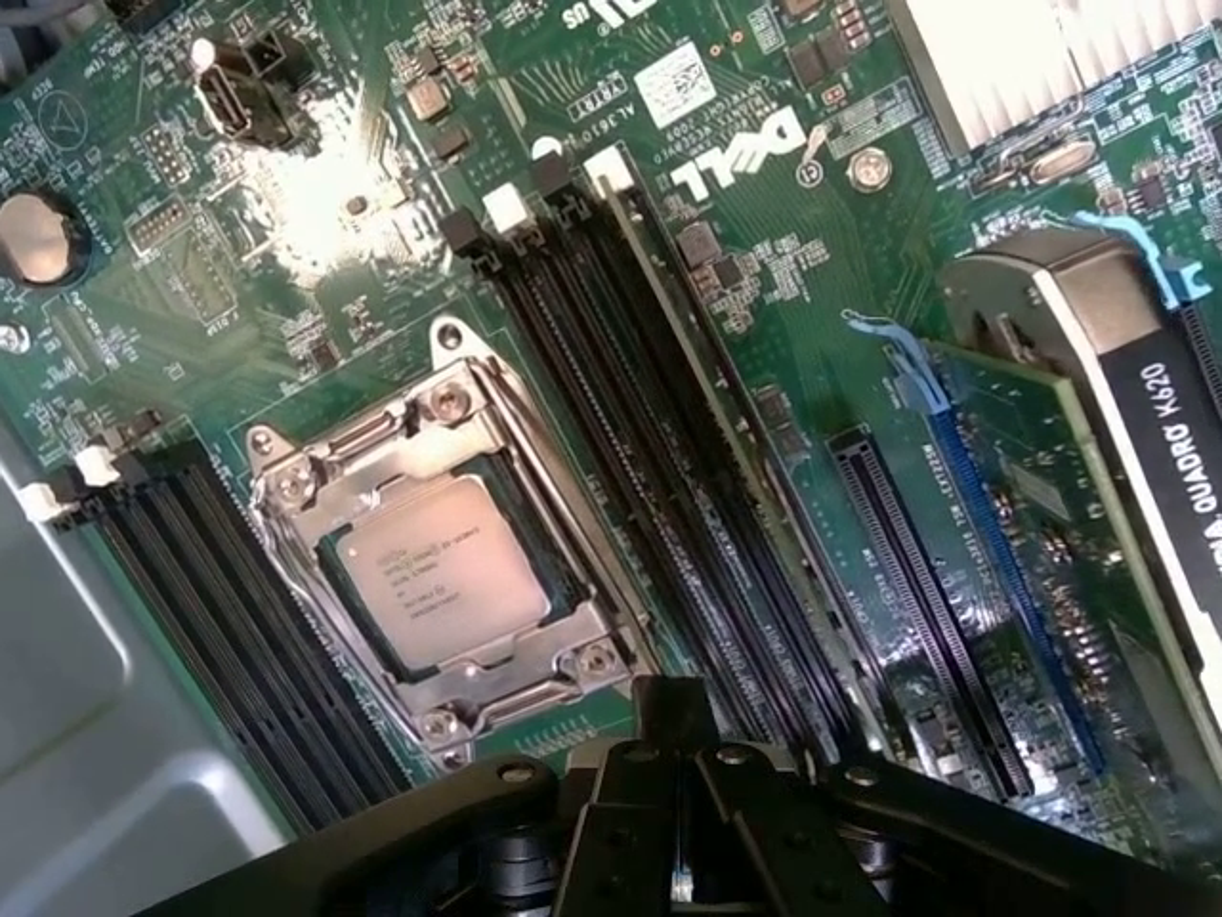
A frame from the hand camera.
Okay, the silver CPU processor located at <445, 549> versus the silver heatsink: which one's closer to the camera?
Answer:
The silver heatsink.
